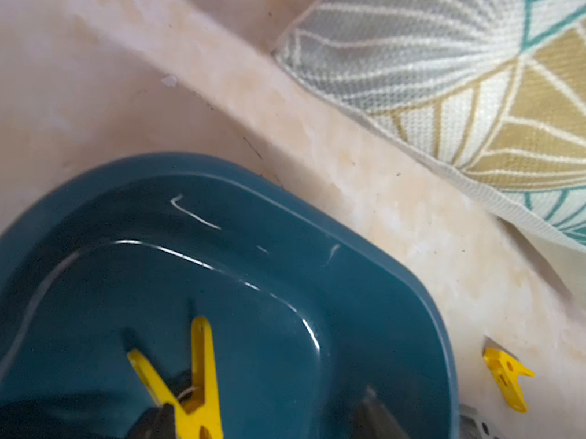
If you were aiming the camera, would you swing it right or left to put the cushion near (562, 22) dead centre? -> Right.
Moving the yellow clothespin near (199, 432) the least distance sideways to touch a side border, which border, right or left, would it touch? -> Left.
